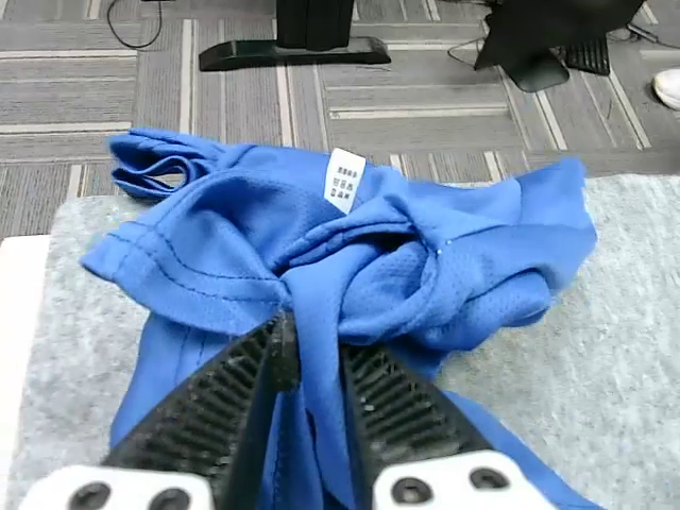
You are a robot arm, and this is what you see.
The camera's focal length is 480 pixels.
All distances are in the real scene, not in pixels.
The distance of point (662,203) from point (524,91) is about 101.6 centimeters.
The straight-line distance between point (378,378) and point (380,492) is 3.0 centimeters.
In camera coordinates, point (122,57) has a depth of 115.0 centimeters.
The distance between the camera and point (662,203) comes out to 25.7 centimeters.
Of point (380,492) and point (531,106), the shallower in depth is point (380,492).
